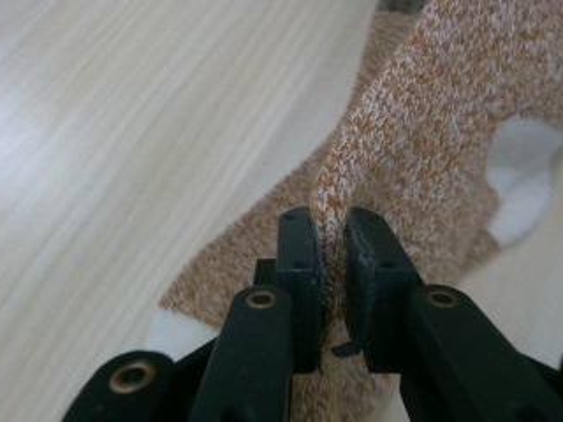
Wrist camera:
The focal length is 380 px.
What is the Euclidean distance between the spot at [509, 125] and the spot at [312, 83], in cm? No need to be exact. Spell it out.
eleven centimetres
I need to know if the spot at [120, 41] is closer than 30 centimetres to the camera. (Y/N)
Y
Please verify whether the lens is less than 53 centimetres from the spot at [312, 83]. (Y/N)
Y
